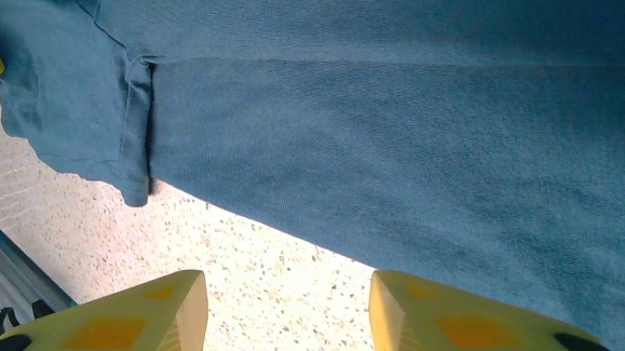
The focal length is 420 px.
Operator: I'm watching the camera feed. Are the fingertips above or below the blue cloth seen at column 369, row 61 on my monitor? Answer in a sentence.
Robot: The fingertips appear below the blue cloth seen at column 369, row 61 in the photo.
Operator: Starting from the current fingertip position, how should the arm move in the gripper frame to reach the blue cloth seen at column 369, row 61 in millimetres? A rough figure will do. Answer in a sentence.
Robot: You'd move 29 mm to the right, 29 mm up and 77 mm forward.
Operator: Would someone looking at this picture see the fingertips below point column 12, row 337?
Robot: No.
